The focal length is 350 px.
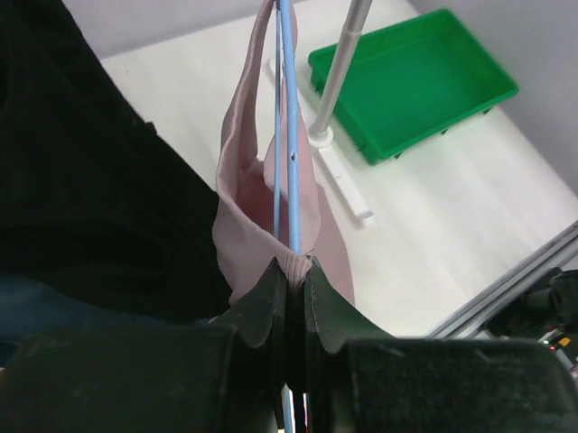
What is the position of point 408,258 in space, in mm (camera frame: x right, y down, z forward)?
(195, 70, 599)

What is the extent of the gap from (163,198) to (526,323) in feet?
1.96

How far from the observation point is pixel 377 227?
0.61m

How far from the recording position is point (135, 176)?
1.249ft

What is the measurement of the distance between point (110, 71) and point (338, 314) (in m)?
0.72

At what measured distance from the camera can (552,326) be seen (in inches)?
21.63

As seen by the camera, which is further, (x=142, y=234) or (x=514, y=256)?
(x=514, y=256)

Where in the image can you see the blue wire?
[289,135]

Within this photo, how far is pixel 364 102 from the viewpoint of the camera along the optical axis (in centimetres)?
70.4

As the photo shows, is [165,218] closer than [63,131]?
No

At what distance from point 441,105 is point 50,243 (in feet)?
2.38

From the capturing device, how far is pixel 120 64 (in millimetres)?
650

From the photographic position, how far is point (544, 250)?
652mm

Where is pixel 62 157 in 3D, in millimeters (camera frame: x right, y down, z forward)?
(-186, -48, 282)

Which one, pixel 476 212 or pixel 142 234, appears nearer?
pixel 142 234

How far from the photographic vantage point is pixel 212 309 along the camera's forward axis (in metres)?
0.47

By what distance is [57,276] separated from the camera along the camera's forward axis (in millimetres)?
282

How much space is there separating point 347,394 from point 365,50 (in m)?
0.79
